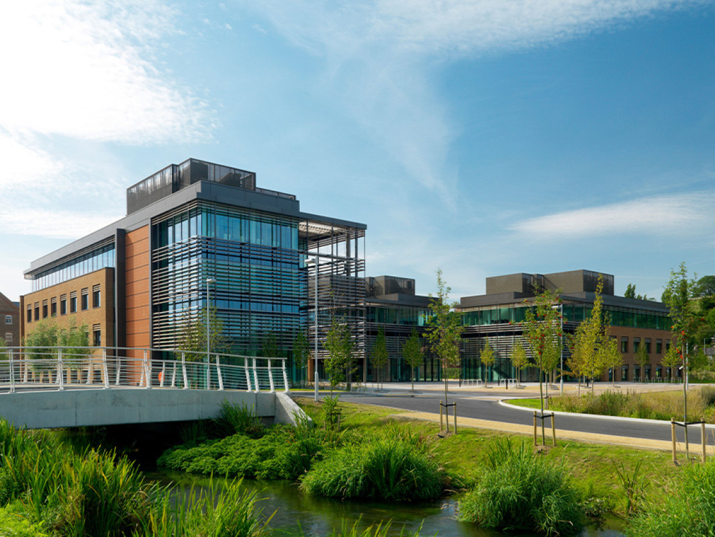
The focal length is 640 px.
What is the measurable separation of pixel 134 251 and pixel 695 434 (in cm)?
3847

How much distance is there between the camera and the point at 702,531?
9.04 metres

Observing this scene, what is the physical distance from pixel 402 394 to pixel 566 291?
41776mm

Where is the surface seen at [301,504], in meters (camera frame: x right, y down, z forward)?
(-1.25, 5.31, 14.48)

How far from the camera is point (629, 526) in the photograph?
10616mm

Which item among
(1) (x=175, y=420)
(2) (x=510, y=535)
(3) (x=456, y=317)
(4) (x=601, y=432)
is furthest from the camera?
(3) (x=456, y=317)

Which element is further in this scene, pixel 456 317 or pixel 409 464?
pixel 456 317

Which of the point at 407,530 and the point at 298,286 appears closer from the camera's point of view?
the point at 407,530

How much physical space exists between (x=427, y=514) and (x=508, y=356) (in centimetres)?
5389

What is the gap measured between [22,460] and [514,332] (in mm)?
58070

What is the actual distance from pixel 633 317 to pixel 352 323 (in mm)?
38970

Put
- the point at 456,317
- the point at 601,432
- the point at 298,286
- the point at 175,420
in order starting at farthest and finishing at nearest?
the point at 298,286
the point at 456,317
the point at 175,420
the point at 601,432

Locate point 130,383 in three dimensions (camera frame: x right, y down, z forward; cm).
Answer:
(-1076, 545, 3029)

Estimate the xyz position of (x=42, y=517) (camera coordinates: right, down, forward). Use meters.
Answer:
(-4.41, 3.48, 8.94)

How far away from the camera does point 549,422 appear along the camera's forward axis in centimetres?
2104

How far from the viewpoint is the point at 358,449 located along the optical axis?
15.8 m

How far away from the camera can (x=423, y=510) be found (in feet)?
44.3

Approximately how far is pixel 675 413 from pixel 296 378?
2550 centimetres

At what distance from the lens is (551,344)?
32.1 meters

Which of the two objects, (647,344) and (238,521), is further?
(647,344)

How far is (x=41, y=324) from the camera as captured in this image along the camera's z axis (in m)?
55.0

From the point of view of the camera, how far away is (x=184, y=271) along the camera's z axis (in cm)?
4032

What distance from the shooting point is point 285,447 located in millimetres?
18664
